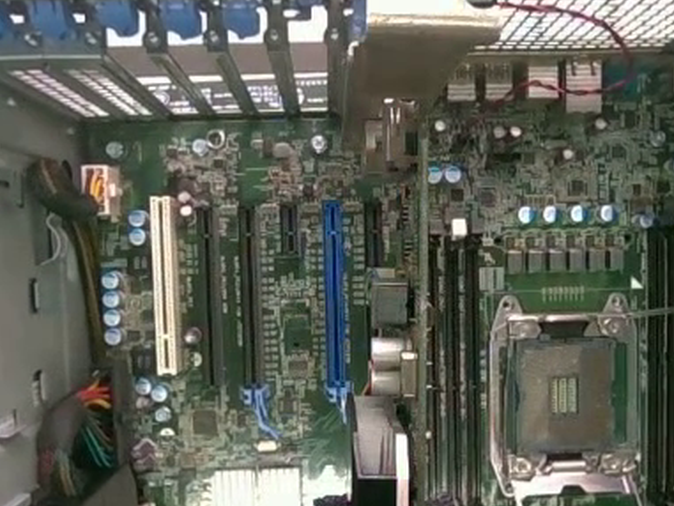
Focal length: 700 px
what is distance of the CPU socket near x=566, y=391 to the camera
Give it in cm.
34.8
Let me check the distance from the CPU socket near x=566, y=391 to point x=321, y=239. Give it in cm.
14.7
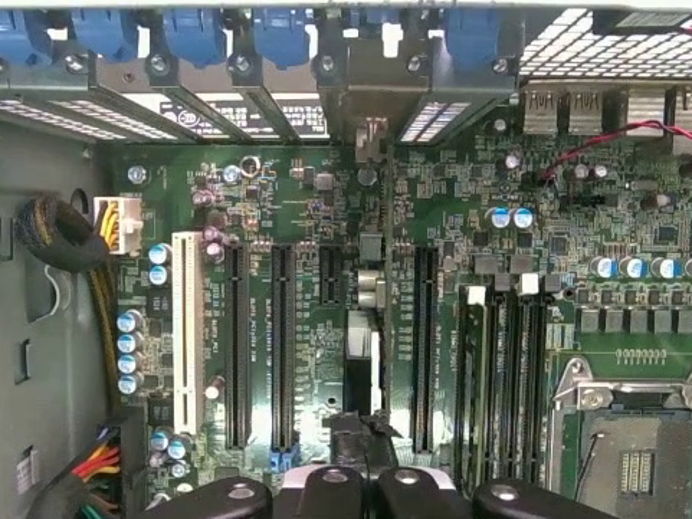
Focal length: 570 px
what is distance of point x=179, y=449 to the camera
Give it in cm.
24.8
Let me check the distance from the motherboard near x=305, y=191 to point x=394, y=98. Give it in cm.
10.6
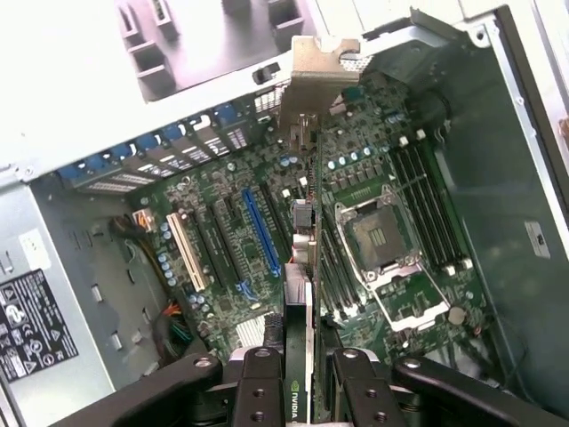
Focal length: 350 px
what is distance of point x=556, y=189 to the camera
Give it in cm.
23.6
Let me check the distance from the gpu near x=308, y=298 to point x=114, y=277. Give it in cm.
22.3
